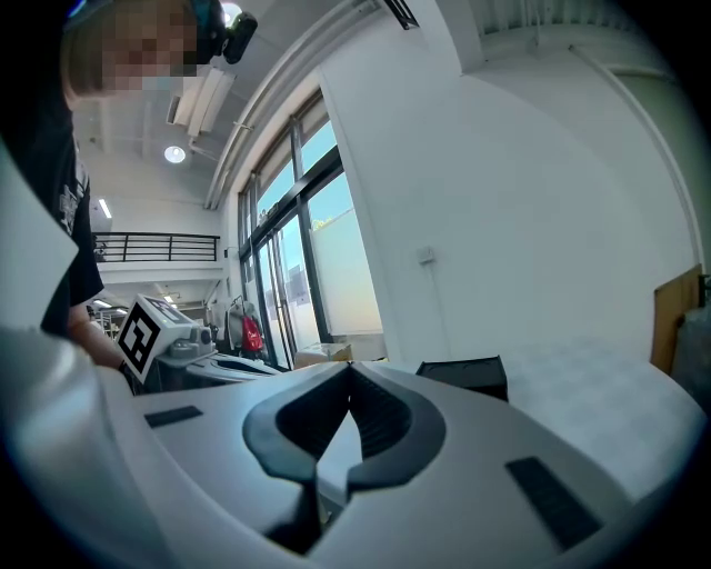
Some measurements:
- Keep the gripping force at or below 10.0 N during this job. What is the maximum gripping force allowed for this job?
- The gripping force must not go above 10.0 N.
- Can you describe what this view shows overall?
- A fisheye view looks out over a grey gripper with black jaws in a bright, white-walled indoor space with tall windows. A person in dark clothing stands at the left, near a second device carrying a black and white marker. A white table surface with a black box-like object on it is off to the right.
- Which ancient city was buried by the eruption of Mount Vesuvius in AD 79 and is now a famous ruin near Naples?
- Pompeii was buried by the eruption of Mount Vesuvius in AD 79.
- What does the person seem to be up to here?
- They seem to be handling or testing gripper devices, though no object is being gripped in this view.
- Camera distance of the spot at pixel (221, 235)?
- About 12.8 ft
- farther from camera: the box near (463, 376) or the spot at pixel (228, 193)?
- The spot at pixel (228, 193)
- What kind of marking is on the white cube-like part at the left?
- A black and white square fiducial marker
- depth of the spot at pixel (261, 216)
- About 8.4 ft
